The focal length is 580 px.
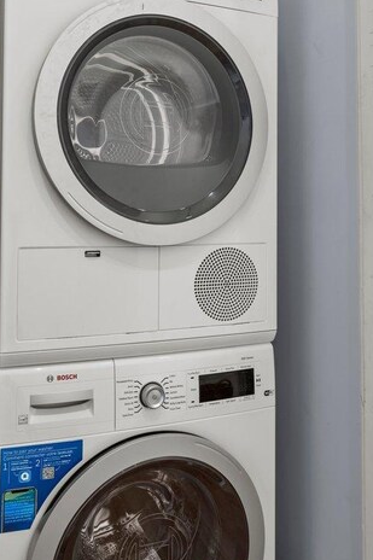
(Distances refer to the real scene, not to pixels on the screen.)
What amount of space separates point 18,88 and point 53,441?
67cm

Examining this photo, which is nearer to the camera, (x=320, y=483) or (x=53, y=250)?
(x=53, y=250)

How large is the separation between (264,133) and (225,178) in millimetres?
153

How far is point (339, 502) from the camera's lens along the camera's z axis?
145 centimetres

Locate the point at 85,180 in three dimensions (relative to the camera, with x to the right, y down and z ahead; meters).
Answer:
(-0.20, -0.20, 1.11)

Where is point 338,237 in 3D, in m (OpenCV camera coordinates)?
(0.35, -0.11, 1.38)

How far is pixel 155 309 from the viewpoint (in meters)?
1.22

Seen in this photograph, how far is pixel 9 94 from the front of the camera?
105 centimetres

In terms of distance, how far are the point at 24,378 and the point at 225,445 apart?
0.46m

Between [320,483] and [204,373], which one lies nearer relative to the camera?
[204,373]

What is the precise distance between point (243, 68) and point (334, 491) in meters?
1.00

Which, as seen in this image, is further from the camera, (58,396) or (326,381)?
(326,381)

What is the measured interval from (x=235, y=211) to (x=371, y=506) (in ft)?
2.06

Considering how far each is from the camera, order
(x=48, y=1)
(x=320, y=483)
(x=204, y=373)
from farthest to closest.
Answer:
(x=320, y=483)
(x=204, y=373)
(x=48, y=1)

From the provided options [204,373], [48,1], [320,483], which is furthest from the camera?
[320,483]

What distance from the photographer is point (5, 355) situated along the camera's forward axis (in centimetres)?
110

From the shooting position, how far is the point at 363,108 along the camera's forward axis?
1.15 metres

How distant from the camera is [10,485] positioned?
43.7 inches

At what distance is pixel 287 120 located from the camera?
1554 millimetres

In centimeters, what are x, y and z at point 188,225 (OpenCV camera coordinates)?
(0, -12, 120)

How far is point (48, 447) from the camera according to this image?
113cm

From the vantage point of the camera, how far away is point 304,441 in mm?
1587

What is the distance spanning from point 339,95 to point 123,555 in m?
1.10
